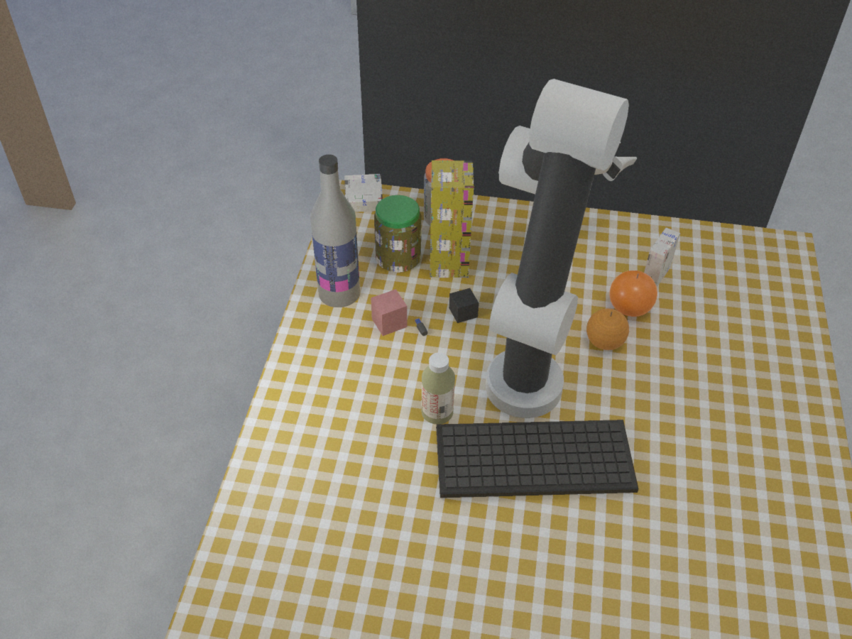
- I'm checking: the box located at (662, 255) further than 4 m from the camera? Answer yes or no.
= No.
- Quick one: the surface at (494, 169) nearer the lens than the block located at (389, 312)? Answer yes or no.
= No.
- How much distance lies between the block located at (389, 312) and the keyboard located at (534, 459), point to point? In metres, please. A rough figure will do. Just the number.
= 0.4
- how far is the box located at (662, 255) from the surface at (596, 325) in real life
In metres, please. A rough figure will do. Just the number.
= 0.2
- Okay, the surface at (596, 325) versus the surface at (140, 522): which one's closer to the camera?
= surface at (596, 325)
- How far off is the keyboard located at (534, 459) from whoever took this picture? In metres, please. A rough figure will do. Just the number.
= 1.4
